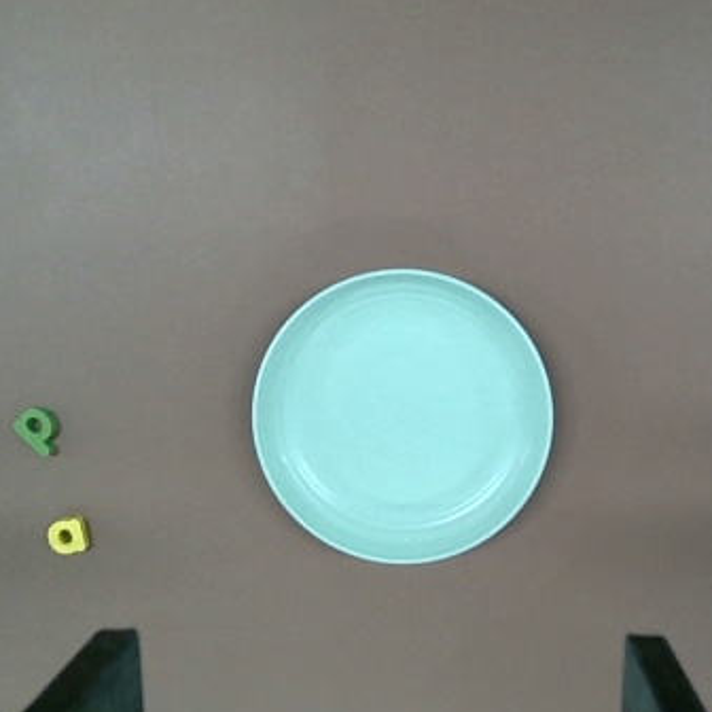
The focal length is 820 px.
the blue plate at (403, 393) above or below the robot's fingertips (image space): above
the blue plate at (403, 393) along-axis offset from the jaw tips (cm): 39.8
